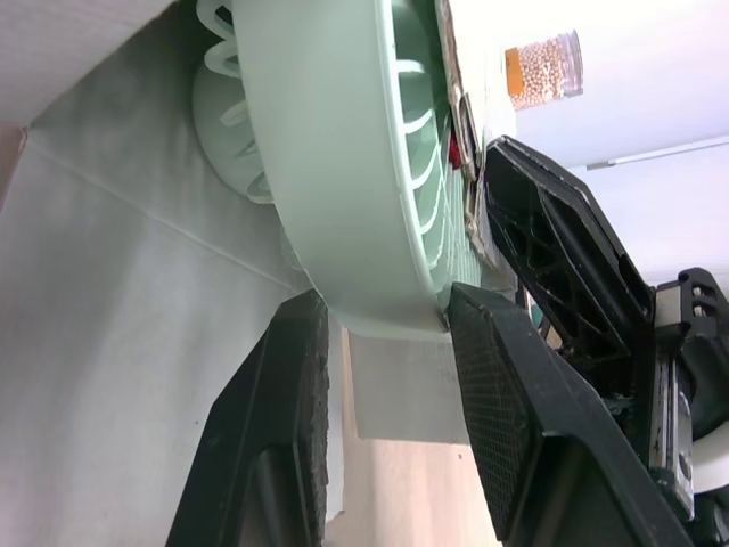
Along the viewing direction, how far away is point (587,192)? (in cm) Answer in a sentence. From the look of it, point (587,192) is 13.0 centimetres from the camera.
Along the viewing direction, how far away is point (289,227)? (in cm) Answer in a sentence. From the look of it, point (289,227) is 7.7 centimetres from the camera.
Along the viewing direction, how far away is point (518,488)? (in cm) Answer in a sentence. From the look of it, point (518,488) is 6.2 centimetres from the camera.
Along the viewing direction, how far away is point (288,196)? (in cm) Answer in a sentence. From the look of it, point (288,196) is 7.2 centimetres from the camera.
